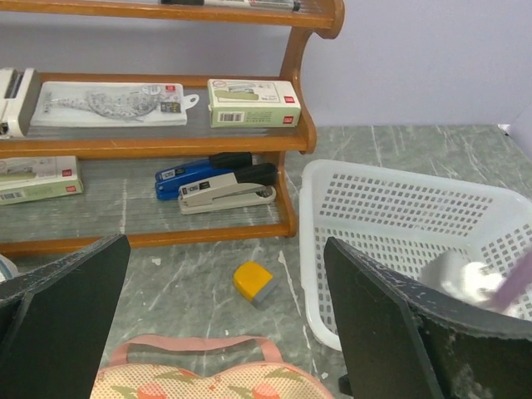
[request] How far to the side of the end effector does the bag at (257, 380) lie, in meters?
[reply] Best guess: 0.024 meters right.
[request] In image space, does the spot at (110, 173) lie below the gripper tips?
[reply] No.
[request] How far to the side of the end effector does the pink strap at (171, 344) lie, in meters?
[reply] Best guess: 0.075 meters left.
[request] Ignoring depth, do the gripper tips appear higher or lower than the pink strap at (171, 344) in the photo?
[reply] The gripper tips are higher in the photo.
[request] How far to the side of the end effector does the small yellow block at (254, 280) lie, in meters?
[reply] Best guess: 0.024 meters right.
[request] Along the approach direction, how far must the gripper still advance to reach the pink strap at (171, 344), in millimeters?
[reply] It's 55 millimeters.
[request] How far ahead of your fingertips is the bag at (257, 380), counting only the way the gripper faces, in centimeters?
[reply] Around 1.2 centimeters forward.
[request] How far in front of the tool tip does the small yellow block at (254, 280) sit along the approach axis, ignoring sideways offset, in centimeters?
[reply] 13.8 centimeters more.
